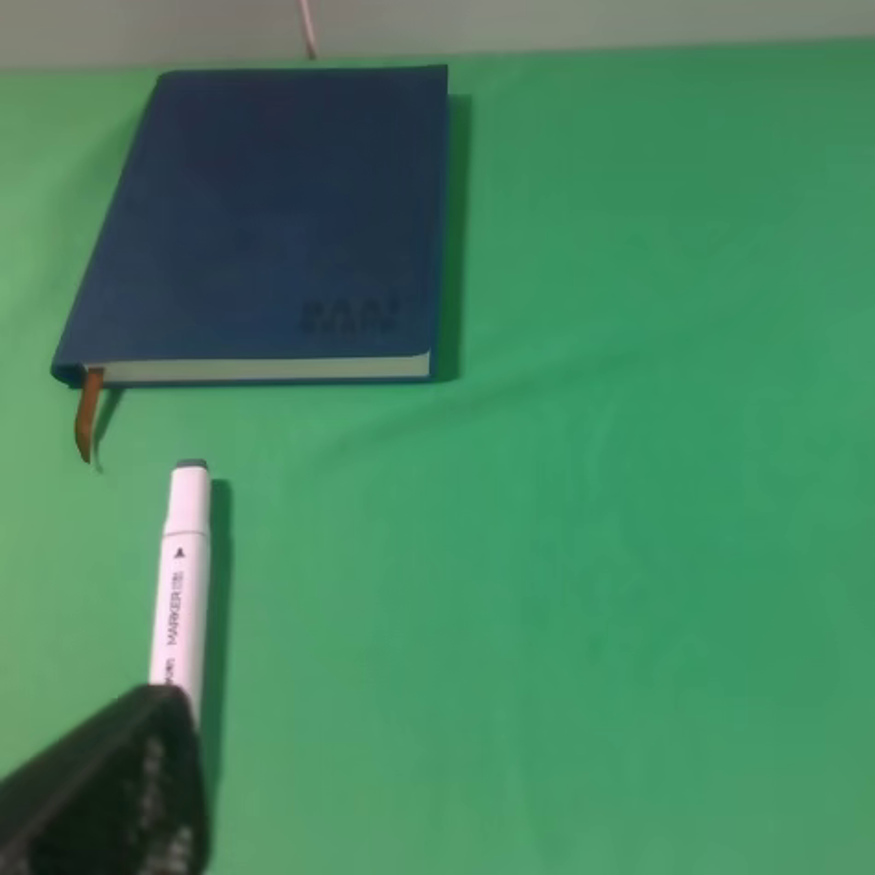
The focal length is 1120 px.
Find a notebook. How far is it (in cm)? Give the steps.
Location: (268, 249)
Edges: (101, 229), (442, 223)
Span in pixels = √((442 - 101)² + (229 - 223)²) = 341 px
Real span ≈ 15.6 cm
Distance = focal length × real span / span in pixels = 1120 × 15.6 / 341 = 51.2 cm
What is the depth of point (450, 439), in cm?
46.5
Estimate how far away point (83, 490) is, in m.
0.445
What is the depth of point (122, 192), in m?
0.541
